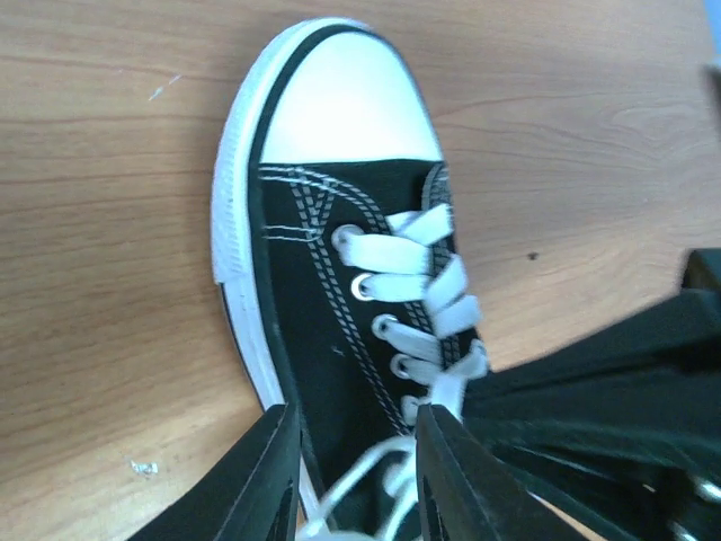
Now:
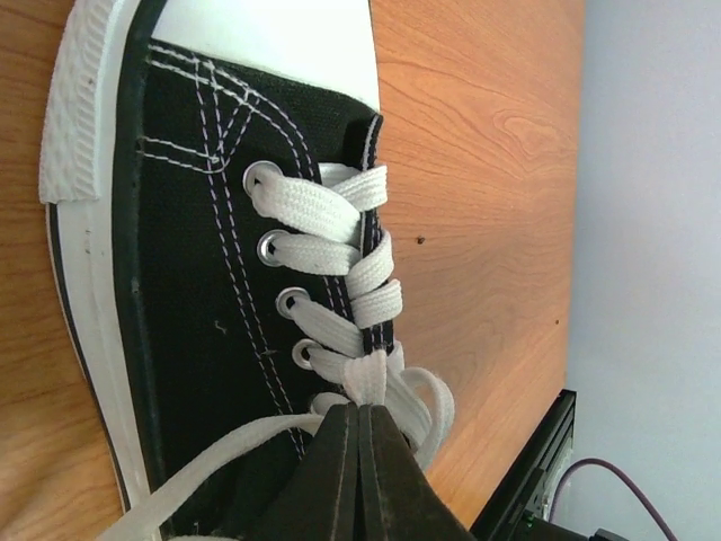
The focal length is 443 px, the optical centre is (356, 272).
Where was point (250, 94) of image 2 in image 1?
[329, 181]
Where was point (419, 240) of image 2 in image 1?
[532, 256]
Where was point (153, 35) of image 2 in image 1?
[261, 161]
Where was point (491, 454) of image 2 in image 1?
hidden
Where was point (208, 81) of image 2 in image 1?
[300, 180]
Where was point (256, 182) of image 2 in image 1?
[342, 241]
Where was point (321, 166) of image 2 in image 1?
[392, 217]
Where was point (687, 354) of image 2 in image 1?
out of view
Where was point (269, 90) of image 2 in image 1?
[343, 174]
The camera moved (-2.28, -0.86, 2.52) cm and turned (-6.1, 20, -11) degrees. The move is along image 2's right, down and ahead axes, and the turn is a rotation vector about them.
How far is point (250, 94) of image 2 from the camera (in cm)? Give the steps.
Match in image 1: (329, 181)
Lens distortion: small
Without the rotation = (329, 181) rotated by (6.1, -20, 11) degrees = (187, 101)
Parallax in x = 187 - 250 = -63 px
Pixels from centre = 187 - 356 = -169 px
Depth = (focal length × move right - pixels from centre × move ahead) / parallax = (443 × (-2.28) - (-169) × 2.52) / (-63) = (-1010.04 - (-425.88)) / (-63) = -584.16 / (-63) = 9.3 cm
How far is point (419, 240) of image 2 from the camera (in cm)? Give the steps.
Match in image 1: (532, 256)
Lens distortion: small
Without the rotation = (532, 256) rotated by (6.1, -20, 11) degrees = (374, 229)
Parallax in x = 374 - 419 = -45 px
Pixels from centre = 374 - 356 = 18 px
Depth = (focal length × move right - pixels from centre × move ahead) / parallax = (443 × (-2.28) - 18 × 2.52) / (-45) = (-1010.04 - 45.36) / (-45) = -1055.4 / (-45) = 23.5 cm
